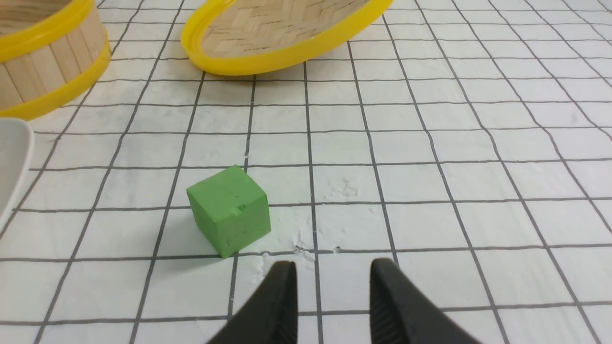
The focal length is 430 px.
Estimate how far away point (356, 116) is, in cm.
36.5
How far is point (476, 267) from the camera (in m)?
0.258
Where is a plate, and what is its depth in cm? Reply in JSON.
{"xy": [12, 162], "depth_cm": 29.1}
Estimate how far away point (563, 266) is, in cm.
26.0
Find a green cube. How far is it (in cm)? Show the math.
Position in the image: (230, 210)
Endpoints: (210, 177), (252, 243)
Apparent size = √((252 - 210)² + (243 - 177)²) = 78 px
Actual size ≈ 4.7 cm
Depth = focal length × actual size / apparent size = 430 × 4.7 / 78 = 25.9 cm
